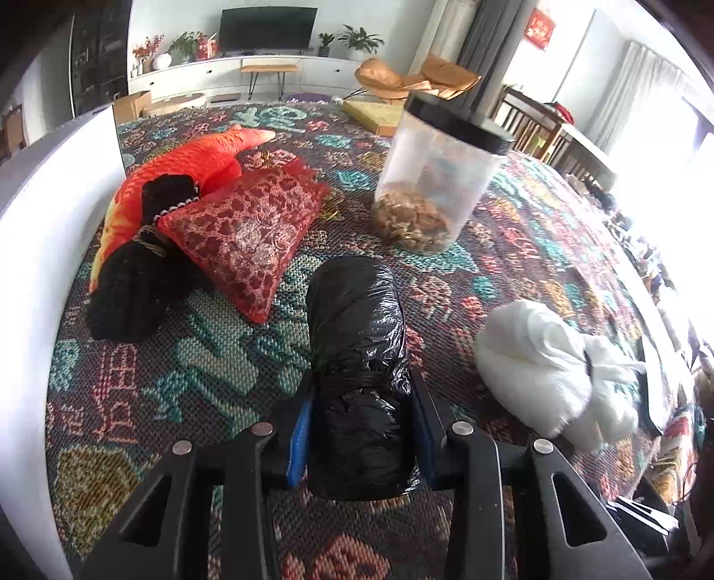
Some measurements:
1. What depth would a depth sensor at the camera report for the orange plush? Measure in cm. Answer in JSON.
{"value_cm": 17.1}
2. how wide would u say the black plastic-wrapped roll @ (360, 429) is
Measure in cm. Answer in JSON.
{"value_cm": 3.8}
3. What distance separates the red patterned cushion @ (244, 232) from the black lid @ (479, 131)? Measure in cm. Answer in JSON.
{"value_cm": 15.5}
